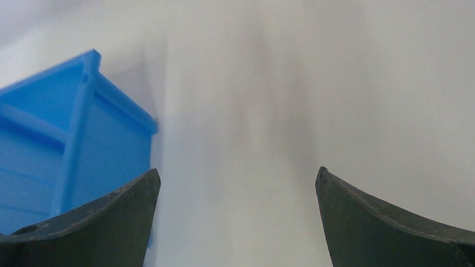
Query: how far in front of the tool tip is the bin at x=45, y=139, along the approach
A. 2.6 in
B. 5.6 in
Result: B
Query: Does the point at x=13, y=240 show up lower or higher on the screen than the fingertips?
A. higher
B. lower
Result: B
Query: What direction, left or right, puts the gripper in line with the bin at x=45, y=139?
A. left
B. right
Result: A
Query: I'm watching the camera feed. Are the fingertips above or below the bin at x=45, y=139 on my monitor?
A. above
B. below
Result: B
